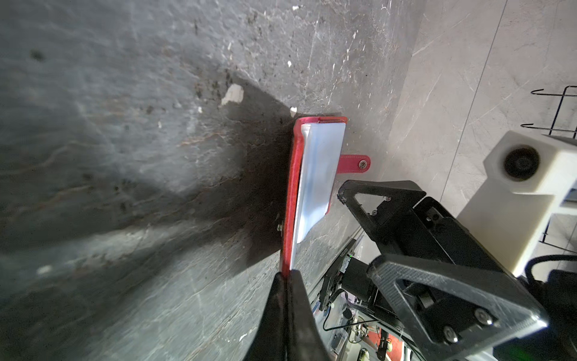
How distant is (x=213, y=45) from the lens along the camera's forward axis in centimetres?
7.7

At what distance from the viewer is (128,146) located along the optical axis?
0.062 metres

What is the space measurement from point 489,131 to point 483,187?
0.563m

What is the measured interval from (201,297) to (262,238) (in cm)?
4.9

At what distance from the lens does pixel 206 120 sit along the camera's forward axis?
0.082 meters

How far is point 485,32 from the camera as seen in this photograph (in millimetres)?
540

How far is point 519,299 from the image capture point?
105 mm

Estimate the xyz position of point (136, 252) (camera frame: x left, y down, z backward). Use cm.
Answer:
(5.4, 2.7, -7.2)

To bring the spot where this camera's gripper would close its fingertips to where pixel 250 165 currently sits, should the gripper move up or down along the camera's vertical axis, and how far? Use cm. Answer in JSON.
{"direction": "up", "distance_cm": 5.4}

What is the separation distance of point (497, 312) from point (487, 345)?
2.3 centimetres

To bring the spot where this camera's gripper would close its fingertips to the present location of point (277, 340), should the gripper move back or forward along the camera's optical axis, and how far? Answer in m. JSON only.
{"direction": "back", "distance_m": 0.035}

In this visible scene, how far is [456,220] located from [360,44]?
17.5cm

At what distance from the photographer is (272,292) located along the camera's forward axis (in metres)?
0.078

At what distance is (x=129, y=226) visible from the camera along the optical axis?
0.068 metres

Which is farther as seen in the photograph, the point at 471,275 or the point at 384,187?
the point at 384,187

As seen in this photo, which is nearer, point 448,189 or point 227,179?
point 227,179

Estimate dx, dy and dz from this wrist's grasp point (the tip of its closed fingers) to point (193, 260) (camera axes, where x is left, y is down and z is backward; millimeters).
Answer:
(44, -12, -1)

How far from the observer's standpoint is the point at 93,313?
0.066 m

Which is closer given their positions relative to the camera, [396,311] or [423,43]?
[396,311]

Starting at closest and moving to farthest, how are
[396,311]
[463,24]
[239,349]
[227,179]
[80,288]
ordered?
[80,288] < [227,179] < [396,311] < [239,349] < [463,24]

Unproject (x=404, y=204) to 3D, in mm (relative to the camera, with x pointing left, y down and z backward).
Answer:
(-108, 29, -186)

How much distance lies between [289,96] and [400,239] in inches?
6.50

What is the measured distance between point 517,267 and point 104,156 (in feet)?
0.727

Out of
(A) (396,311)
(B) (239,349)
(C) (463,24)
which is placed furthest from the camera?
(C) (463,24)

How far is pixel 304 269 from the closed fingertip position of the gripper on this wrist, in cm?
16.3

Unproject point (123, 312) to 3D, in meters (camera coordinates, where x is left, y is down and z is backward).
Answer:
(0.060, 0.048, -0.074)

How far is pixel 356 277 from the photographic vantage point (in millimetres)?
393
